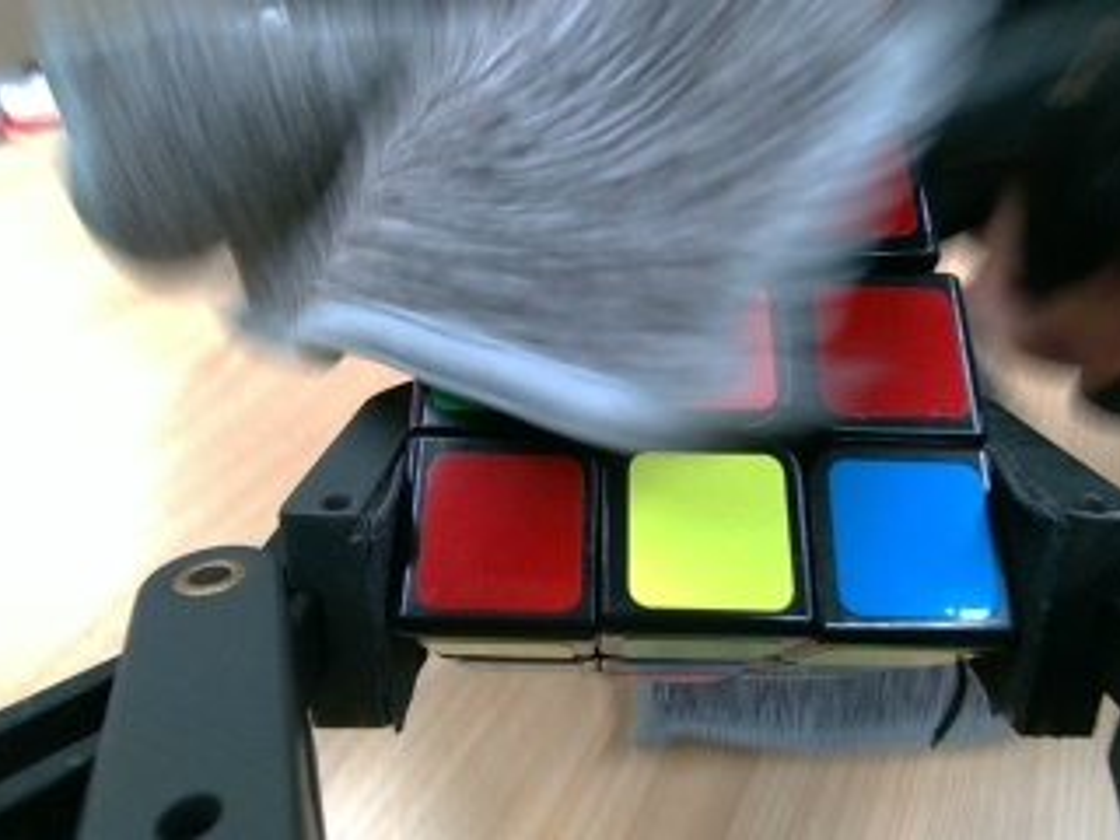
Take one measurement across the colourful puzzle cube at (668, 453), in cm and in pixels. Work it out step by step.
True size ≈ 6.5 cm
Endpoints: (407, 491), (978, 409)
Size in the image = √((978 - 407)² + (491 - 409)²) = 577 px
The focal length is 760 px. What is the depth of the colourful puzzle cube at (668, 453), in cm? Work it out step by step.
Distance from the camera = focal length · true size / size in the image = 760 · 6.5 / 577 = 8.6 cm
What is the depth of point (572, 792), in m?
0.178
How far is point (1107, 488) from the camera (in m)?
0.076
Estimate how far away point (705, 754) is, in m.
0.187
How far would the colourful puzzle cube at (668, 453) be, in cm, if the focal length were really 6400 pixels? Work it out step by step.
Distance from the camera = focal length · true size / size in the image = 6400 · 6.5 / 577 = 72.1 cm
